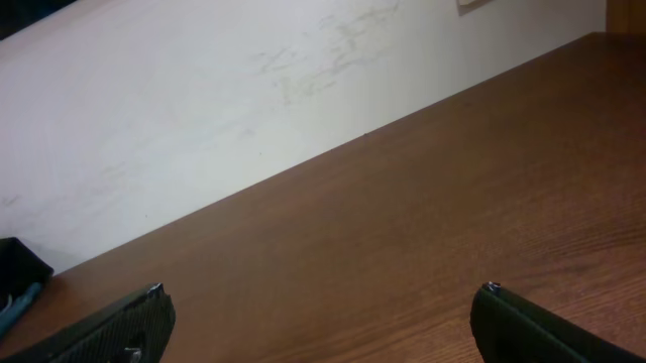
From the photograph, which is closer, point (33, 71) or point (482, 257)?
point (482, 257)

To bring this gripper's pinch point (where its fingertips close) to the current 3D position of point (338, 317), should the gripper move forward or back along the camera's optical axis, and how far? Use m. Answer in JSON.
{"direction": "forward", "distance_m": 0.208}

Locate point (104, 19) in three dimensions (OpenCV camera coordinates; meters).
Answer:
(-0.332, -0.248, 0.499)

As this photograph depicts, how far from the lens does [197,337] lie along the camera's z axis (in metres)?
0.357

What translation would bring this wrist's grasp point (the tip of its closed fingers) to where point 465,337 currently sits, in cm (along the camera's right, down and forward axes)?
(10.9, 8.2, 14.7)

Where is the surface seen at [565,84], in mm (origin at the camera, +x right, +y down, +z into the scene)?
(365, -143, 482)

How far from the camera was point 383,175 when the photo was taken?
18.76 inches

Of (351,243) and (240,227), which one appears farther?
(240,227)

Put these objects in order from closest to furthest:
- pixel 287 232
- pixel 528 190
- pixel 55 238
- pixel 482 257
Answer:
pixel 482 257 → pixel 528 190 → pixel 287 232 → pixel 55 238

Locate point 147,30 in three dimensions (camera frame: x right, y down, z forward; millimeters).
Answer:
(-272, -237, 513)

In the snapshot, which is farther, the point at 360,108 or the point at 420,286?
the point at 360,108

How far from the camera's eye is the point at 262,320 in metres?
0.339

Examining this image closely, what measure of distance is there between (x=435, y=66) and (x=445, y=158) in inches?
9.40

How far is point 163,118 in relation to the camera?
1.879ft

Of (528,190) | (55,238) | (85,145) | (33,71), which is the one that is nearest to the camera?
(528,190)

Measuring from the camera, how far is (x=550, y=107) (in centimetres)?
44.5

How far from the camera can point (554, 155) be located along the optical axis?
363 millimetres

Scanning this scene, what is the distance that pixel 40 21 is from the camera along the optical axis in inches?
19.27

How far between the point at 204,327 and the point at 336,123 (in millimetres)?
405

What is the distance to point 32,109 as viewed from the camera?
53.9 centimetres

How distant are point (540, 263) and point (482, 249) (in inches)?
1.81

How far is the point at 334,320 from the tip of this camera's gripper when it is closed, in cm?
22.9

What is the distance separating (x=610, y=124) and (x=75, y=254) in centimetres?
91.1

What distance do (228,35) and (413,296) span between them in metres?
0.477

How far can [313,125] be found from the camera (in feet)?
2.017

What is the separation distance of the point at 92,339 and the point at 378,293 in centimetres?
27.2

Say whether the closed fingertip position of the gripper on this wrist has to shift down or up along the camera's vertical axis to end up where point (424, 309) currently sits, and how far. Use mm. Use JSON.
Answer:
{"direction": "down", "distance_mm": 74}
